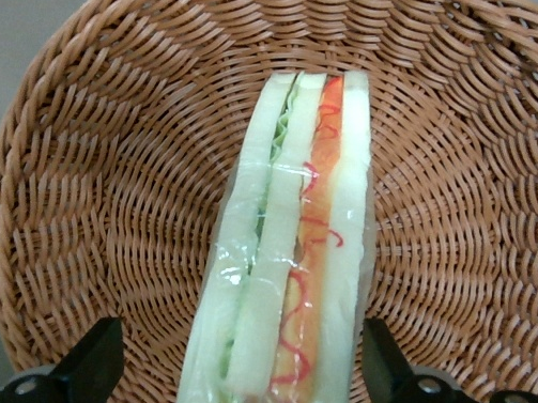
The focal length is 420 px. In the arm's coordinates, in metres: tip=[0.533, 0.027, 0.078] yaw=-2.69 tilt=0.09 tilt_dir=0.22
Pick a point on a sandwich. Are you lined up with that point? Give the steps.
Sandwich: pixel (295, 241)
Going straight down, the gripper lands at: (245, 325)
Error right in the picture ≈ 0.021 m
Error up in the picture ≈ 0.040 m
Picture right, in the arm's axes = (cos(yaw), sin(yaw)) = (cos(-2.69), sin(-2.69)) = (-0.900, -0.436)
Picture up, in the arm's axes = (-sin(yaw), cos(yaw)) = (0.436, -0.900)
Move = error right × picture right + error up × picture up = 0.021 × (-0.900, -0.436) + 0.040 × (0.436, -0.900) = (-0.001, -0.045) m
Target = tip + move = (0.533, 0.027) + (-0.001, -0.045) = (0.532, -0.018) m
Distance to move = √((-0.001)² + (-0.045)²) = 0.045 m
Lined up (within 0.02 m)? 0.045 ≥ 0.02, so no
